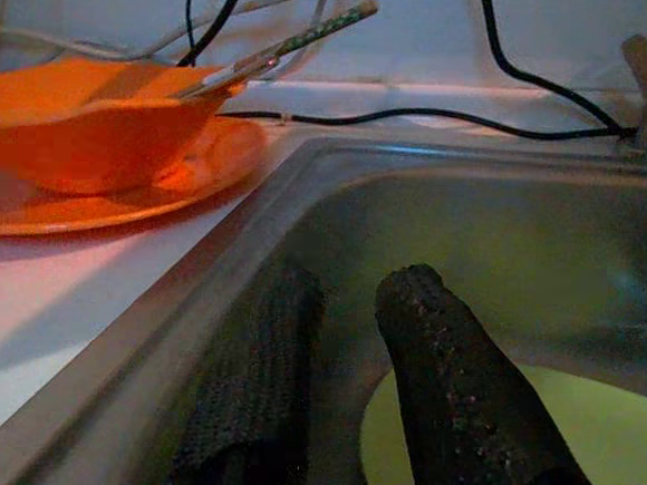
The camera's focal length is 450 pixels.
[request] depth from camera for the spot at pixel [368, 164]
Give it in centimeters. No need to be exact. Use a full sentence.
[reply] Looking through the camera, the spot at pixel [368, 164] is about 31 cm away.
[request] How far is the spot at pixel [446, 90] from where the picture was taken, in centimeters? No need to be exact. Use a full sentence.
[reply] The spot at pixel [446, 90] has a depth from the camera of 37 cm.
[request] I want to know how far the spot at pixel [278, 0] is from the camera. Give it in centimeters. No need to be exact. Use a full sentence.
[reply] The spot at pixel [278, 0] sits 36 cm from the camera.
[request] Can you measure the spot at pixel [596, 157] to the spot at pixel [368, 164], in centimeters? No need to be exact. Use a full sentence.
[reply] Measured point to point, the spot at pixel [596, 157] and the spot at pixel [368, 164] are 16 cm apart.
